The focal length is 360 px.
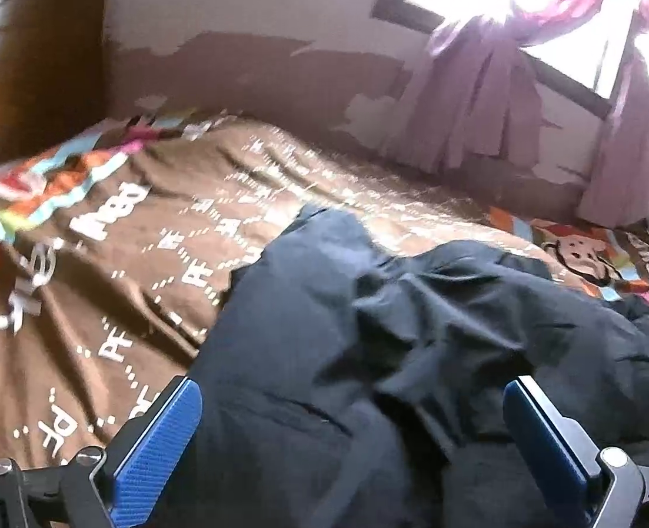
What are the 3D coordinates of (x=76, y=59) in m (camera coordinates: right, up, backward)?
(-0.733, 0.596, -0.735)

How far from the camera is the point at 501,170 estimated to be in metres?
1.017

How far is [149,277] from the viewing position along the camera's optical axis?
317 mm

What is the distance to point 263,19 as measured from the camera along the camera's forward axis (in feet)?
2.846

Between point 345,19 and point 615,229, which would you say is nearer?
point 345,19

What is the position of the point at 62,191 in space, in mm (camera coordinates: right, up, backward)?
(-431, 120, -464)

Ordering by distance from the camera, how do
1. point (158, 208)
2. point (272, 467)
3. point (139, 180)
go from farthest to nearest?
1. point (139, 180)
2. point (158, 208)
3. point (272, 467)

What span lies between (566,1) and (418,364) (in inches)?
49.16

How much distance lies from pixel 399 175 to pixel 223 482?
91.0cm

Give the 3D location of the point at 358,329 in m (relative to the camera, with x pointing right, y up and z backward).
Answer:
(0.018, -0.036, -0.192)

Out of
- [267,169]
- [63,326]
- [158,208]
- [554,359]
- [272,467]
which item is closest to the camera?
[272,467]

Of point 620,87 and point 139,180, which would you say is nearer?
point 139,180

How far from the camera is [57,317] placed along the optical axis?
0.819 ft

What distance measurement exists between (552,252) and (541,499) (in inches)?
35.98

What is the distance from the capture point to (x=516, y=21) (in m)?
0.799

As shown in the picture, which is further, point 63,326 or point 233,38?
point 233,38

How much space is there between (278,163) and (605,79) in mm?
1223

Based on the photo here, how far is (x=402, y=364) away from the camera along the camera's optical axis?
0.184 metres

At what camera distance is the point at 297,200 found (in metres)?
0.578

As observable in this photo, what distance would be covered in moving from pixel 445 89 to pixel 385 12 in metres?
0.295

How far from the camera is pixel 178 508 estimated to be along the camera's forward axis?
105mm

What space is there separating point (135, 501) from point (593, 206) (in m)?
1.386

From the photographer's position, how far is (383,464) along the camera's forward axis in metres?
0.142
